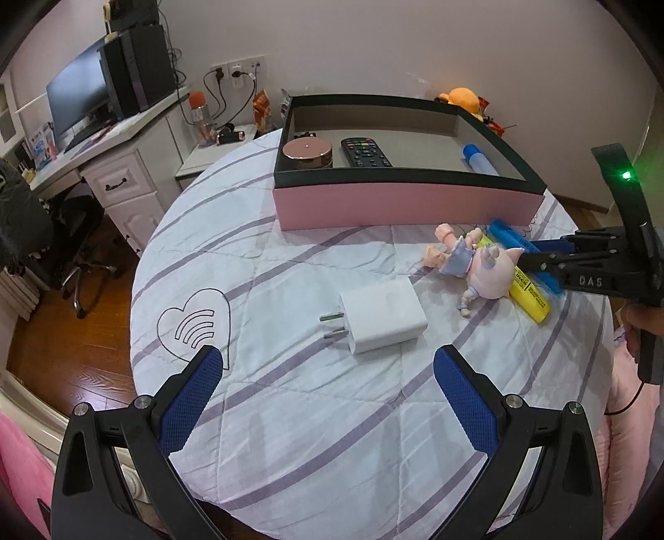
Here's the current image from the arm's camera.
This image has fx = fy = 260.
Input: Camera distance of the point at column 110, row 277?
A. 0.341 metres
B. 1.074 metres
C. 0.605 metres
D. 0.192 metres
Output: B
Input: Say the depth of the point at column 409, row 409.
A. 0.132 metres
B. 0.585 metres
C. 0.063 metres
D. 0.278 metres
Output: A
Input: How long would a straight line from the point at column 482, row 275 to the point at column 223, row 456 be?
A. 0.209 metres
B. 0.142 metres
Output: A
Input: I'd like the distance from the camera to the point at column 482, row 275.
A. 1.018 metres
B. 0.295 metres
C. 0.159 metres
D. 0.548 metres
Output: C
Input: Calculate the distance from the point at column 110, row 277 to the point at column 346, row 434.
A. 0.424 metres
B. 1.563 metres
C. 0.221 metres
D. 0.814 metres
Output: B
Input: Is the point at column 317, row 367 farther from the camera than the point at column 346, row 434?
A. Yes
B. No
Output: A
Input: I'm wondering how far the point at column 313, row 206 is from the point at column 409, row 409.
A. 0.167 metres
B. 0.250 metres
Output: A
